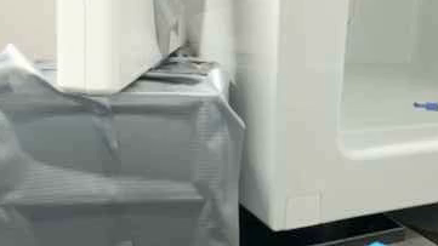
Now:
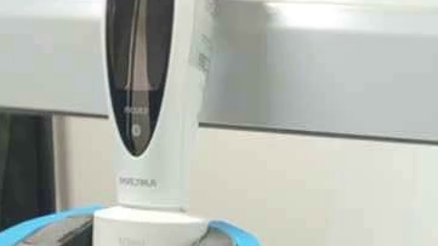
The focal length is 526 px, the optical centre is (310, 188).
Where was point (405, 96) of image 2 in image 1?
out of view
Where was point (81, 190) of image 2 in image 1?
out of view
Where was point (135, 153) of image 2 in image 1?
out of view
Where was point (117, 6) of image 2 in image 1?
out of view
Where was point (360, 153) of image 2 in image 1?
out of view
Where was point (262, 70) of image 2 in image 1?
out of view
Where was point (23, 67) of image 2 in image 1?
out of view
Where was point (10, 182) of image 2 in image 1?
out of view
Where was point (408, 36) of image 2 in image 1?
out of view
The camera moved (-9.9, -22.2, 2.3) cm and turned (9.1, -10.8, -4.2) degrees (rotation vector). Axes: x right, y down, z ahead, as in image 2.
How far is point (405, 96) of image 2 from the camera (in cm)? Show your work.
In image 1: out of view, so can't triangulate
Depth ≈ 19.3 cm
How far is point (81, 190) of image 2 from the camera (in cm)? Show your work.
In image 1: out of view, so can't triangulate
Depth ≈ 106.3 cm
